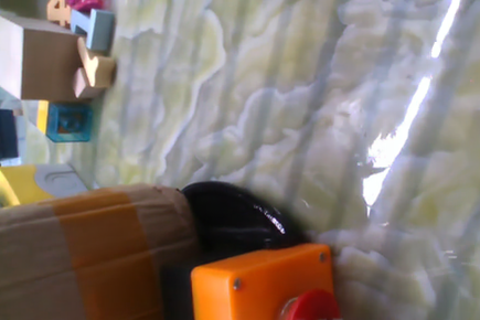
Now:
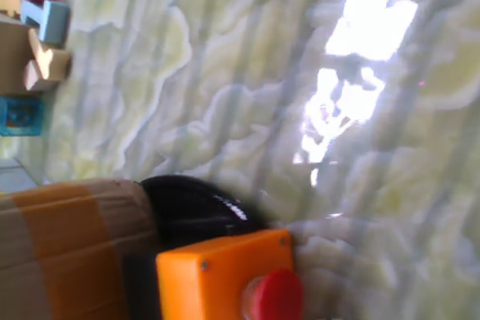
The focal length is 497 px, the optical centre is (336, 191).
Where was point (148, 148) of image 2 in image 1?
[187, 153]
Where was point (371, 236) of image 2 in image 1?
[407, 249]
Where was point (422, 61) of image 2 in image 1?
[459, 57]
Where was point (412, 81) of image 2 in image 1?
[448, 79]
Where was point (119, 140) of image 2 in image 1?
[161, 146]
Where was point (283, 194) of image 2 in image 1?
[315, 201]
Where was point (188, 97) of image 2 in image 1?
[222, 102]
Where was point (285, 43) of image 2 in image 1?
[315, 43]
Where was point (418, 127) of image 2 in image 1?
[456, 130]
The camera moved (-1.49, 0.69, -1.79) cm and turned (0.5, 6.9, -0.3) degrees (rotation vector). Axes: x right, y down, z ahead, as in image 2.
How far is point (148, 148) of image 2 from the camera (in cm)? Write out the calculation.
In image 1: (187, 153)
Lens distortion: small
Without the rotation = (187, 153) rotated by (-0.5, -6.9, 0.3) degrees = (119, 155)
Parallax in x = 119 - 148 = -29 px
Pixels from centre = 119 - 336 = -217 px
Depth = (focal length × move right - pixels from centre × move ahead) / parallax = (497 × (-1.49) - (-217) × (-1.79)) / (-29) = (-740.53 - 388.43) / (-29) = -1128.96 / (-29) = 38.9 cm
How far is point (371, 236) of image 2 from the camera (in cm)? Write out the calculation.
In image 1: (407, 249)
Lens distortion: small
Without the rotation = (407, 249) rotated by (-0.5, -6.9, 0.3) degrees = (346, 253)
Parallax in x = 346 - 371 = -25 px
Pixels from centre = 346 - 336 = 10 px
Depth = (focal length × move right - pixels from centre × move ahead) / parallax = (497 × (-1.49) - 10 × (-1.79)) / (-25) = (-740.53 - (-17.9)) / (-25) = -722.63 / (-25) = 28.9 cm
